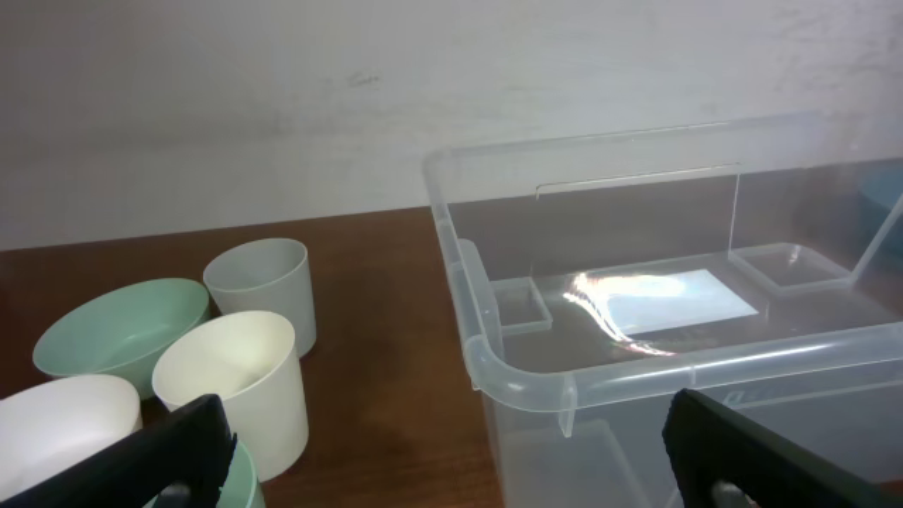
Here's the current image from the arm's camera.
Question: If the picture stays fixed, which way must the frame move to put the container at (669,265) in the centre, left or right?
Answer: Right

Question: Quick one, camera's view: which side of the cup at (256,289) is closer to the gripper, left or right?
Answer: Right

